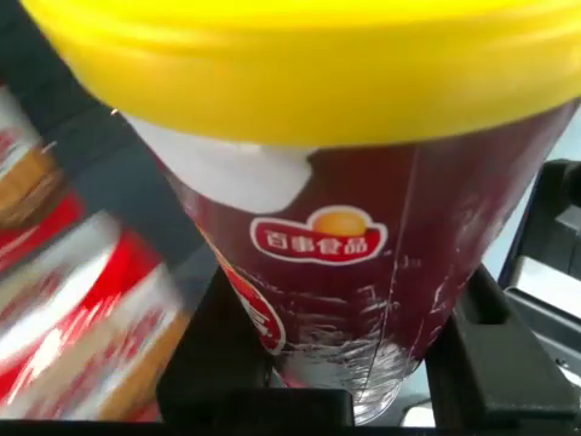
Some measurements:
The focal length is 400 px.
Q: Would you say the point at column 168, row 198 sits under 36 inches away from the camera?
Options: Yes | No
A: Yes
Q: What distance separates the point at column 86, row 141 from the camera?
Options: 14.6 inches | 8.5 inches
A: 14.6 inches
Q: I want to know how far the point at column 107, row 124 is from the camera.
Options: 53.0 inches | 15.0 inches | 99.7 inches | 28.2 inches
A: 15.0 inches
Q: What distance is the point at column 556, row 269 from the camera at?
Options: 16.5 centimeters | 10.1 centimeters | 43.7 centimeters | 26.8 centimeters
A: 43.7 centimeters
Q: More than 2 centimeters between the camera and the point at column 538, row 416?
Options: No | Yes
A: Yes
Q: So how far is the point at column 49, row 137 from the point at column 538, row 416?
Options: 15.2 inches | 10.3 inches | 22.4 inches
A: 15.2 inches
